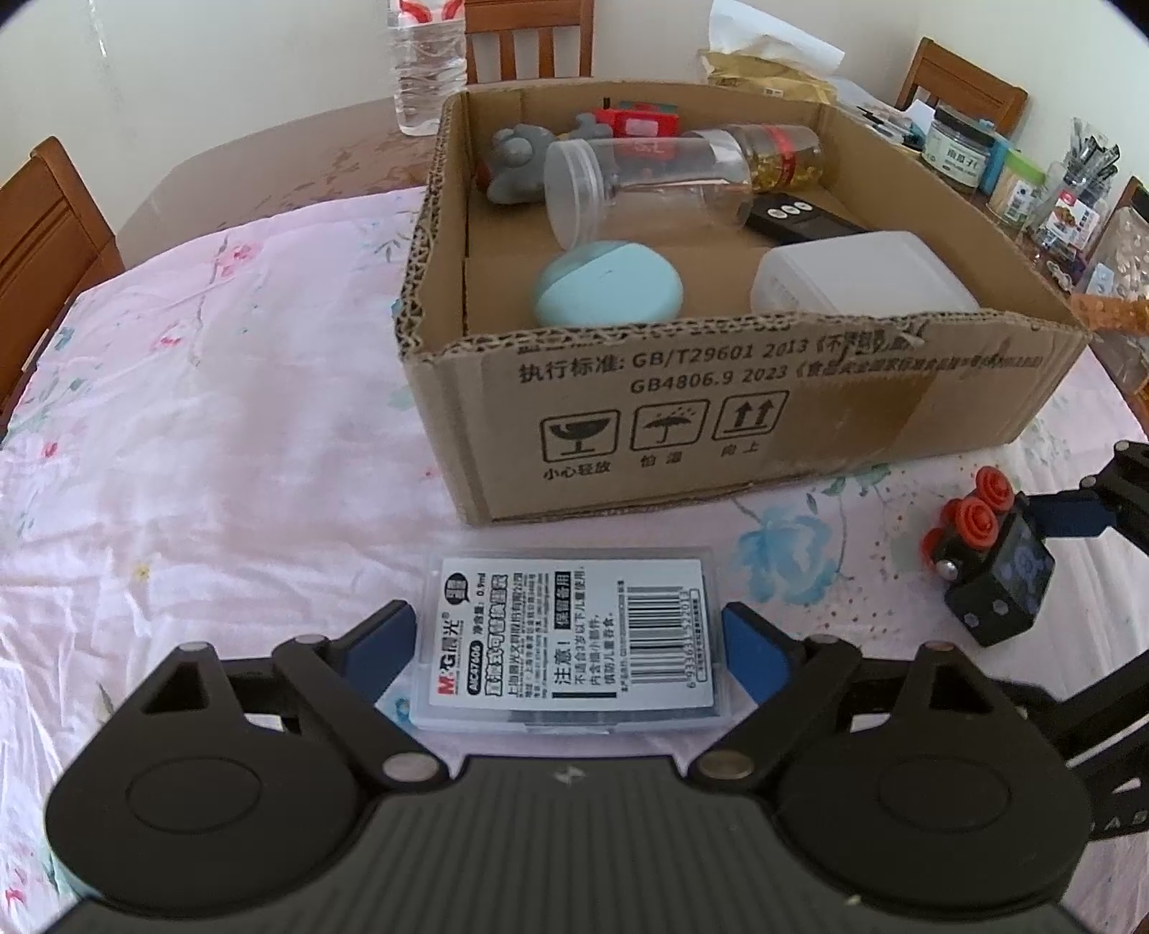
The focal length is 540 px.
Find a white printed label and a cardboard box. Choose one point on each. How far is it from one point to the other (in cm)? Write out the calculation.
White printed label: pixel (532, 634), depth ≈ 14.1 cm
Cardboard box: pixel (719, 400), depth ≈ 13.2 cm
Offset across the image ≈ 7.8 cm
Depth offset = 14.1 - 13.2 = 0.9 cm
Distance = √(offset across the image² + depth offset²) = √(7.8² + 0.9²) = 7.9 cm
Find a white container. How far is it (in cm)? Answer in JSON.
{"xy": [887, 274], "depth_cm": 16.4}
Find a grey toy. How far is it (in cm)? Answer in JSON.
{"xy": [512, 167], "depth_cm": 22.9}
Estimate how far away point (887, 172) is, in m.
0.230
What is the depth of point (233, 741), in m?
0.056
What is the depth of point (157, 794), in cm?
4.2
